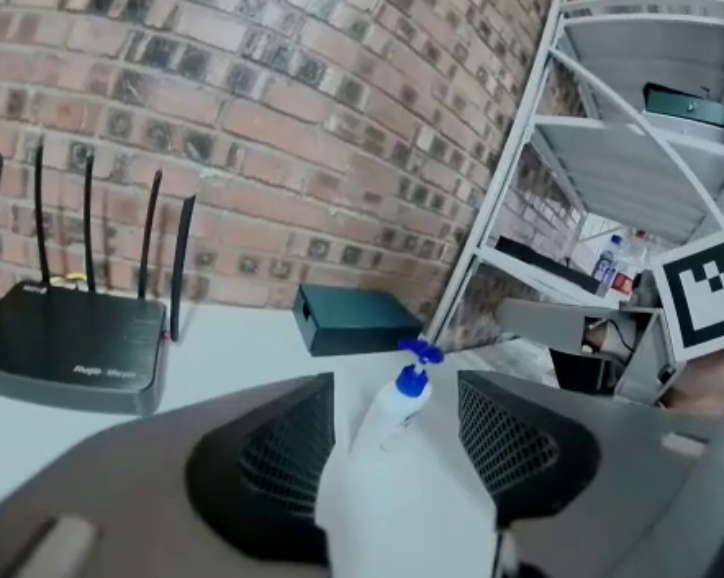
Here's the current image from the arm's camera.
How far does the bottle seen at (390, 418) lie from the point of view of this shot in m? Roughly is fine. Digits only.
0.25
Range to the point at (520, 472) in m? Roughly is fine. Digits only.
0.06
how far apart the point at (528, 346) and the bottle seen at (390, 418)
Give it in m. Roughly is fine. Digits only.
1.29
Tell me the distance between the camera and the point at (397, 238). Give it in m. Roughly is fine. Digits only.
0.58
ok so the point at (528, 346) and the point at (505, 357), which one is further away from the camera in this shot
point at (528, 346)
Determine whether the point at (407, 395) is positioned farther from the camera than the point at (364, 331). Answer yes or no.
No.
Distance of the point at (271, 58) from the lens in m? Roughly is fine. Digits only.
0.29
Could you work out the distance between the point at (520, 472) and the point at (407, 395) in m? Roughly is fine. Digits only.
0.20
